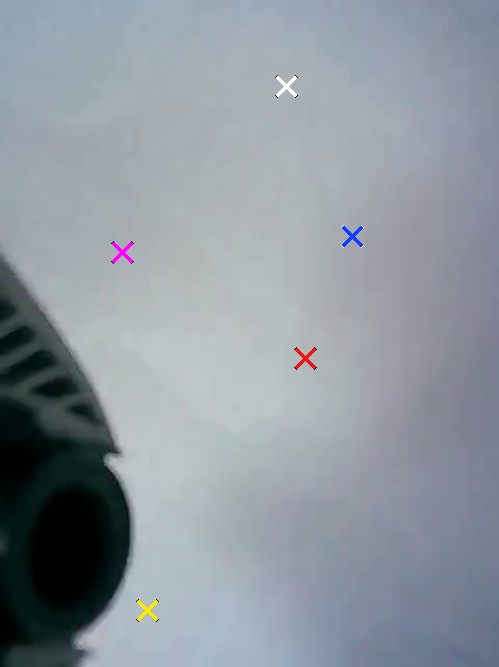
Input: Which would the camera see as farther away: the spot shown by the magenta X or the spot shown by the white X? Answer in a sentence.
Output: Of the spot shown by the magenta X and the spot shown by the white X, the one farther from the camera is the spot shown by the white X.
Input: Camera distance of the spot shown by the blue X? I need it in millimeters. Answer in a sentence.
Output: The distance from the camera to the spot shown by the blue X is 200 mm.
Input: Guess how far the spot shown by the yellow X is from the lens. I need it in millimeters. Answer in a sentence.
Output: Judging by eye, the spot shown by the yellow X is 166 mm from the camera.
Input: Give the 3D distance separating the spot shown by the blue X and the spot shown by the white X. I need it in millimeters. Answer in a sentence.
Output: The Euclidean distance from the spot shown by the blue X to the spot shown by the white X measures 64 mm.
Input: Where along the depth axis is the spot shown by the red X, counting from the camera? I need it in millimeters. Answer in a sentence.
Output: The distance from the camera to the spot shown by the red X is 192 mm.
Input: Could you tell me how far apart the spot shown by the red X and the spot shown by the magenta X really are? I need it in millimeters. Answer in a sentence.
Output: From the spot shown by the red X to the spot shown by the magenta X it is 83 mm.
